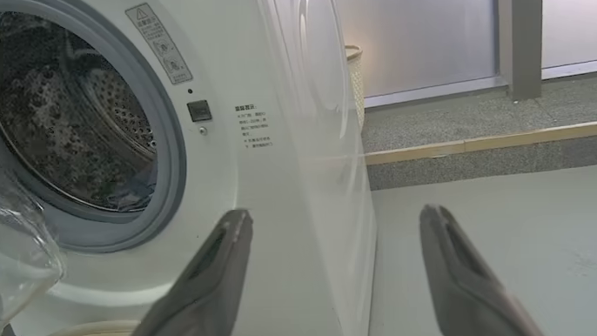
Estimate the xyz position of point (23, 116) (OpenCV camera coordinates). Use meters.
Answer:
(-0.406, -0.077, 0.659)

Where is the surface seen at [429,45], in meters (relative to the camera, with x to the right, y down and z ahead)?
(0.401, -0.376, 1.275)

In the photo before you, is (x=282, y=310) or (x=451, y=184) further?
(x=451, y=184)

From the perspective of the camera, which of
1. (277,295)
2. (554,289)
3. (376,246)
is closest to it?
(277,295)

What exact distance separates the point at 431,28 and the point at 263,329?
1025mm

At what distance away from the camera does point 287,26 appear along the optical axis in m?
0.465

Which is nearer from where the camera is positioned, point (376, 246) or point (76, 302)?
point (76, 302)

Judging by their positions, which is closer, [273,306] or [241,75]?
[241,75]

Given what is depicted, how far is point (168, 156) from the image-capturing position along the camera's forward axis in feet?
1.654

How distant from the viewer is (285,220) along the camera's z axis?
0.496 m

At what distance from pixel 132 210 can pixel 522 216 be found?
0.816 m

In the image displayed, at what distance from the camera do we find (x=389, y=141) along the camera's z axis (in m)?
1.206

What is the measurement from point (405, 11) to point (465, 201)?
1.939 ft

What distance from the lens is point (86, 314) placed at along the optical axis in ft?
2.114

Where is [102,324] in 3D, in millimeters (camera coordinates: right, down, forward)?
(-279, 223, 634)

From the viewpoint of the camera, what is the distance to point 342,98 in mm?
720

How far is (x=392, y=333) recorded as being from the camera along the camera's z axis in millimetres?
742

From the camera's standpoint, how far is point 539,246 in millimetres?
847

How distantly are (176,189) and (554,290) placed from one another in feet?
2.204

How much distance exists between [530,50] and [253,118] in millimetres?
1031

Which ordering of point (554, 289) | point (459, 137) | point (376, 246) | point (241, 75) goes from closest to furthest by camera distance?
point (241, 75) → point (554, 289) → point (376, 246) → point (459, 137)

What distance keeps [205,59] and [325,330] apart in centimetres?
37.1

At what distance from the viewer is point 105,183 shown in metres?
0.714
